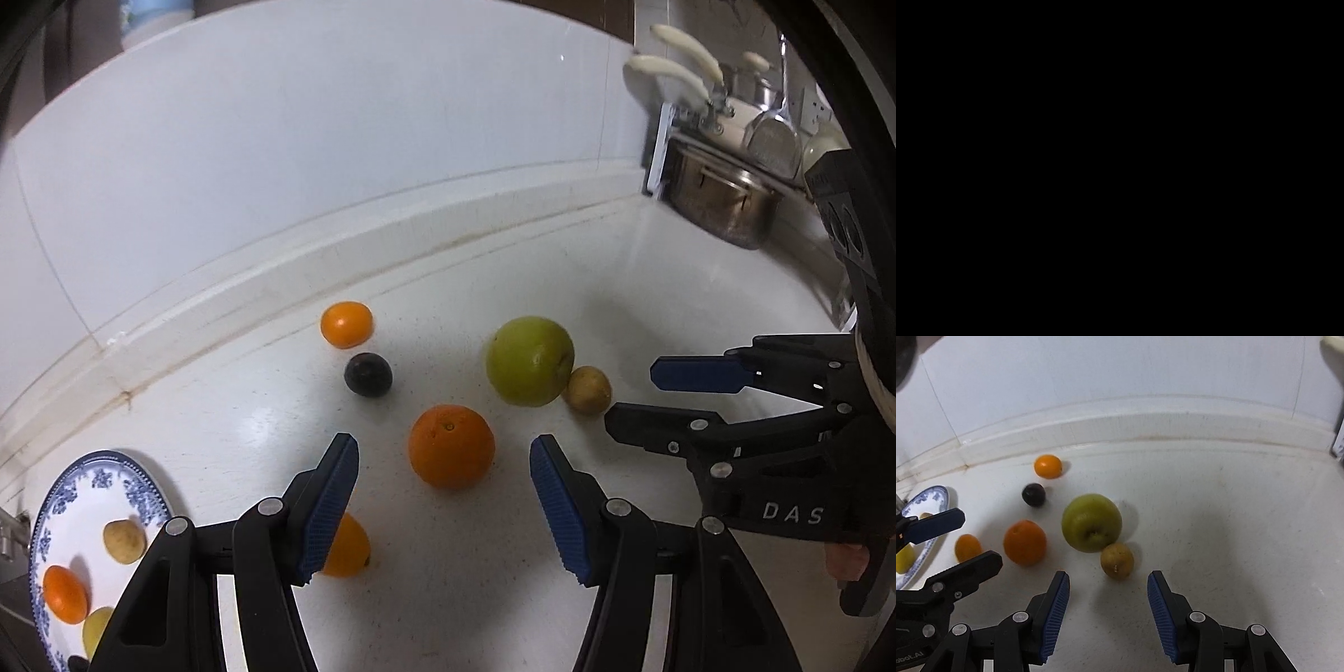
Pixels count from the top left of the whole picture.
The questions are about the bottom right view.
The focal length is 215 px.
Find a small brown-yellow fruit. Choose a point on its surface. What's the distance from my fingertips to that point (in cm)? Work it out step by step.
Where the fingertips would meet: pixel (1110, 578), depth ≈ 12.9 cm
Small brown-yellow fruit: pixel (1117, 560), depth ≈ 15.3 cm
Forward = object depth - fingertip depth = 15.3 - 12.9 = 2.4 cm
Right of the fingertips ≈ 0.5 cm
Down from the fingertips ≈ -0.6 cm
Total distance = sqrt(forward^2 + right^2 + down^2) = sqrt(2.4^2 + 0.5^2 + (-0.6)^2) = 2.5 cm
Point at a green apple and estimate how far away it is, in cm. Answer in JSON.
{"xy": [1092, 522], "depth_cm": 15.6}
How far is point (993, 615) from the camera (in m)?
0.156
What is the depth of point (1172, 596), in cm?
9.2
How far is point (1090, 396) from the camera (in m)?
0.256
